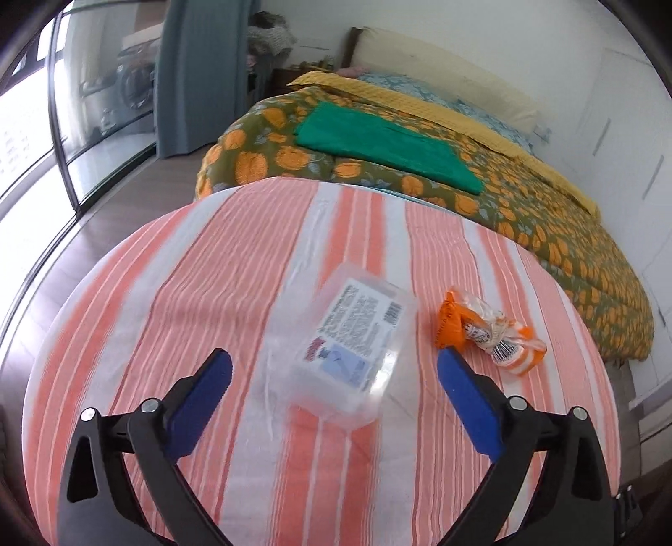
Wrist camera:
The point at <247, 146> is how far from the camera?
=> roughly 317 millimeters
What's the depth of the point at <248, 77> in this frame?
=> roughly 1333 millimeters
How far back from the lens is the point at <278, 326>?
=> roughly 167 millimeters
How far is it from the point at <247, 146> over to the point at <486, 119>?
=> roughly 2027 millimeters
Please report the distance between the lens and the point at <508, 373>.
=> roughly 181 millimeters
